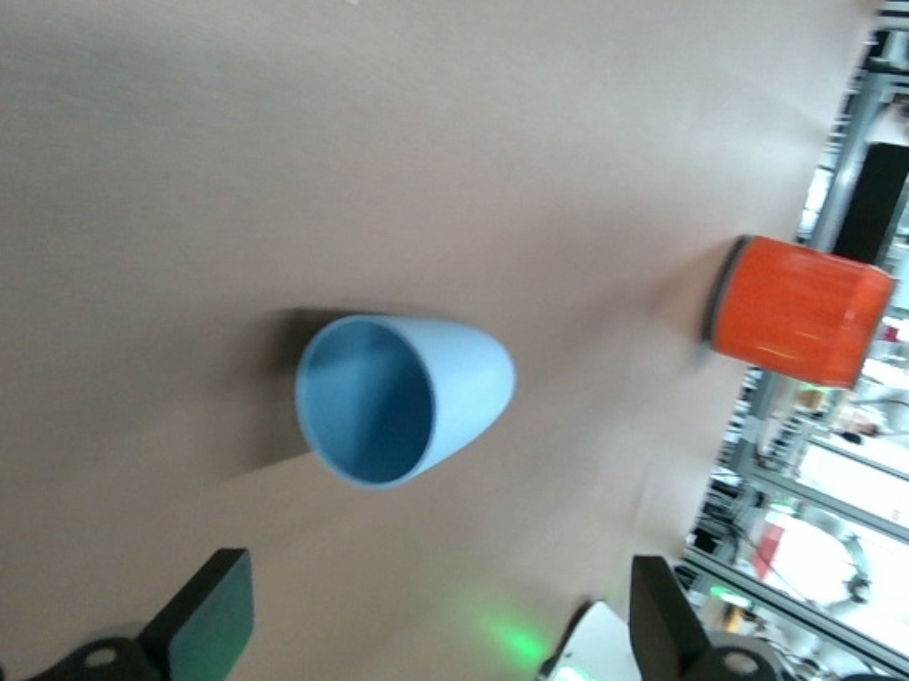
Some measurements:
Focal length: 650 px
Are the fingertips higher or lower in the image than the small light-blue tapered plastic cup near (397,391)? Lower.
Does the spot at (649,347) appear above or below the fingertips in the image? Above.
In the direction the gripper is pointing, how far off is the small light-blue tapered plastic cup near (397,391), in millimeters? About 181 millimeters.
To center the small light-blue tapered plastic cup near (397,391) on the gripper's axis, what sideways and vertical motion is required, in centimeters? Left: 3.5 centimeters and up: 2.3 centimeters.
